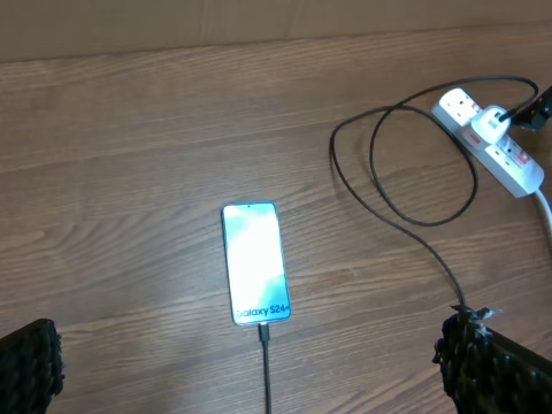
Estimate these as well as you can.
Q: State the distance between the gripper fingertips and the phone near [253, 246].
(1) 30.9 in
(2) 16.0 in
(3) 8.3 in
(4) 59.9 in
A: (2)
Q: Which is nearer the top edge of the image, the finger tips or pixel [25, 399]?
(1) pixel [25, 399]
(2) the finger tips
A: (2)
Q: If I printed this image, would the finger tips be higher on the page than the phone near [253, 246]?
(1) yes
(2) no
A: (2)
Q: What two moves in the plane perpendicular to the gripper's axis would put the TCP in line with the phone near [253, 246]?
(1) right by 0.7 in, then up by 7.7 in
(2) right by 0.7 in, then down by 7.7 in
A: (2)
